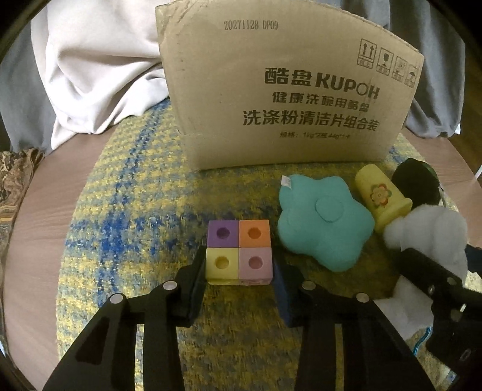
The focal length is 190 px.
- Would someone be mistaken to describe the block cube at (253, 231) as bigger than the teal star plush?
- yes
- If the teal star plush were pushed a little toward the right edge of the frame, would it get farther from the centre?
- yes
